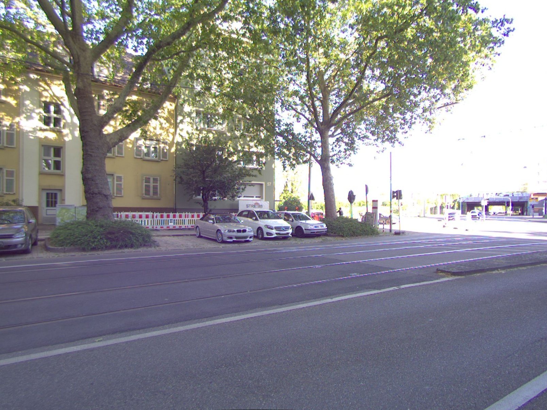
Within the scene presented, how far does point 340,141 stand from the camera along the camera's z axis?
86.1 ft

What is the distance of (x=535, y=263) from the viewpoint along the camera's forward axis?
934 centimetres

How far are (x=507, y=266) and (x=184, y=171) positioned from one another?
20.0 meters

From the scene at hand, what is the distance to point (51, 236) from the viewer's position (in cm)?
1208

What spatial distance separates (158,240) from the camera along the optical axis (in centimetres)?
1531

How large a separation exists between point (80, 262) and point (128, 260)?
118cm

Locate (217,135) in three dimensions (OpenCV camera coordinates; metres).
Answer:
(-4.47, -5.31, 26.53)

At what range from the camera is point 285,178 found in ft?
227

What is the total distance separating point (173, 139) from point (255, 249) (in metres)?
18.9

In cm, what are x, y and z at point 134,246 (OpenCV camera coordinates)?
(-547, 155, 1301)

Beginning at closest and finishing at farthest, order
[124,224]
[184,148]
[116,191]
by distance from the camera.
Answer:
[124,224] < [116,191] < [184,148]

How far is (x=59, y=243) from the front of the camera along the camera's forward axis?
12.0 metres

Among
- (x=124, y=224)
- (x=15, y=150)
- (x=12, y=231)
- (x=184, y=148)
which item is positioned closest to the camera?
(x=12, y=231)

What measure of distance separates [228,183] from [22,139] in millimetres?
14133

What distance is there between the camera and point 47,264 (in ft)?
26.0

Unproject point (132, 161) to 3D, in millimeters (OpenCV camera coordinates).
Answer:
(-11020, -3298, 25789)

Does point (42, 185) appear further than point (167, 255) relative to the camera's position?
Yes

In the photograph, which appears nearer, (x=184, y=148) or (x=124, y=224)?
(x=124, y=224)

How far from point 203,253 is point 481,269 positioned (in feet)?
24.6

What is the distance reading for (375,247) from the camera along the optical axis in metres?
12.7

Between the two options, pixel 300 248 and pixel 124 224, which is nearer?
pixel 300 248

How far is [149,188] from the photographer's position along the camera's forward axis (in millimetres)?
26518

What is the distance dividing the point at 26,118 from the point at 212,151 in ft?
40.9
